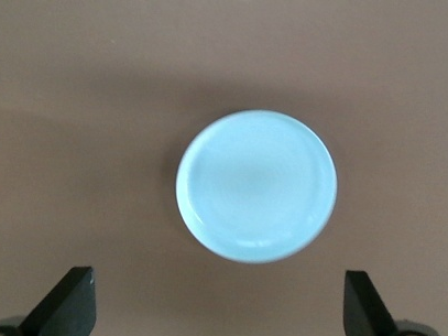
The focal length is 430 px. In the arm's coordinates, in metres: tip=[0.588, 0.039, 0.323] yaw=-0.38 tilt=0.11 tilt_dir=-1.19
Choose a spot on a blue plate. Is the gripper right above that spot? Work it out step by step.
Blue plate: at (257, 175)
Where the gripper would land: (216, 123)
Error right in the image: about 0.045 m
Error up in the image: about -0.068 m
Image right, in the arm's axes = (cos(yaw), sin(yaw)) = (cos(-0.38), sin(-0.38)) = (0.929, -0.371)
Image up, in the arm's axes = (-sin(yaw), cos(yaw)) = (0.371, 0.929)
Move = error right * image right + error up * image up = 0.045 * (0.929, -0.371) + (-0.068) * (0.371, 0.929) = (0.017, -0.080) m
New position = tip + move = (0.588, 0.039) + (0.017, -0.080) = (0.605, -0.041) m
Length of the move = sqrt(0.017^2 + (-0.080)^2) = 0.082 m
Lined up (within 0.02 m)? 0.082 >= 0.02, so no
